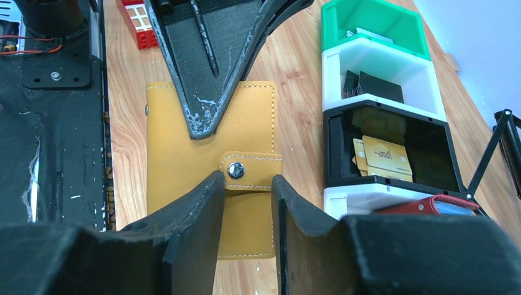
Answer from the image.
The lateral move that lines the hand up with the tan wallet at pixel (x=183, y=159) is 0.04m to the left.
